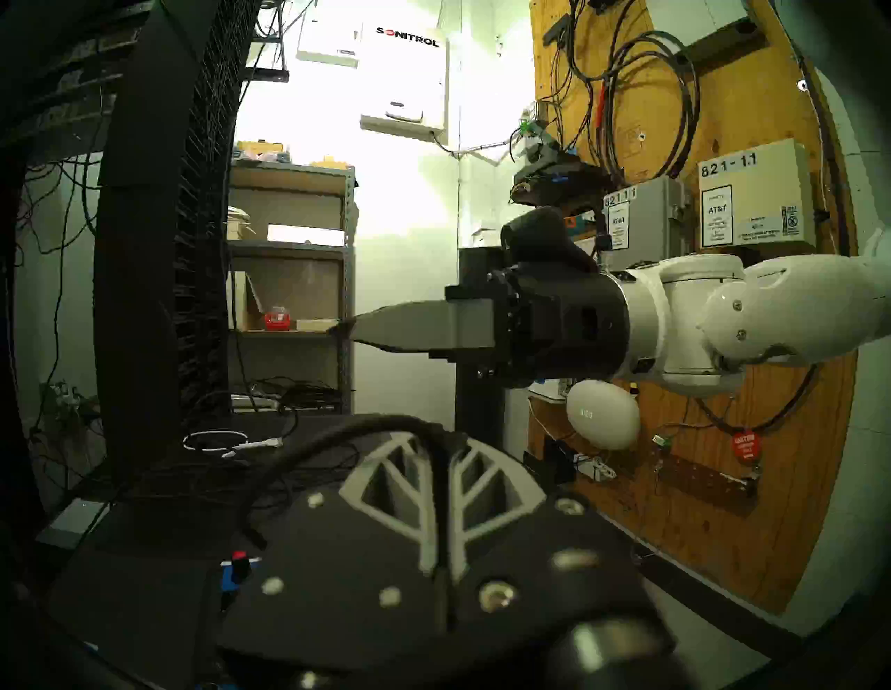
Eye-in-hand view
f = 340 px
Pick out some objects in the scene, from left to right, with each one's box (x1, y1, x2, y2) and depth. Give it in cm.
1. metal shelving unit: [228, 161, 358, 414]; 144.7 cm
2. red plastic object: [264, 307, 291, 331]; 144.3 cm
3. white Sonitrol alarm box: [359, 21, 447, 138]; 172.1 cm
4. white oval device: [566, 380, 640, 450]; 102.6 cm
5. black cable: [598, 31, 700, 186]; 82.4 cm
6. gray utility box: [603, 176, 692, 271]; 85.6 cm

